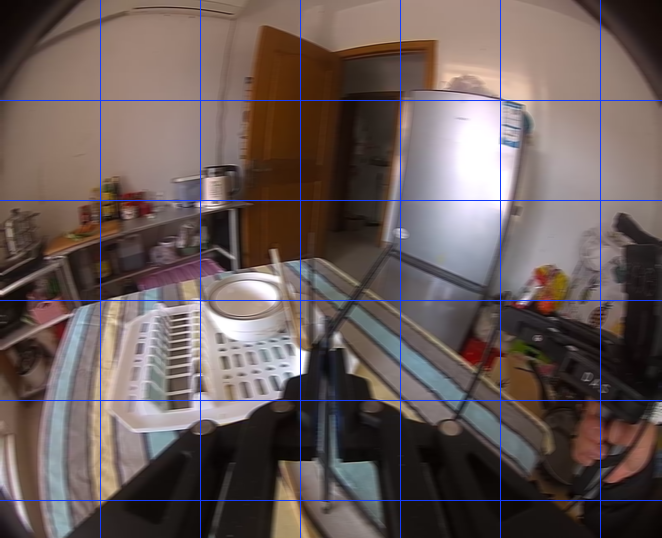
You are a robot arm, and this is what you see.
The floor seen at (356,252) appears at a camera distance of 2.913m.
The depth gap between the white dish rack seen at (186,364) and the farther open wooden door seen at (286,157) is 1.193m.
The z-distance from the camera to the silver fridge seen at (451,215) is 0.905m.
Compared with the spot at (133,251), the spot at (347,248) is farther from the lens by 1.809m.
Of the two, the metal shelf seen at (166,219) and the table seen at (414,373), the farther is the metal shelf.
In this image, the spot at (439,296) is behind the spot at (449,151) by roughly 0.239m.
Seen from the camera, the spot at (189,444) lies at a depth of 0.056m.
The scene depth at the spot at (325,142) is 1.735m.
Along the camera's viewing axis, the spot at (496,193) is 0.745m out.
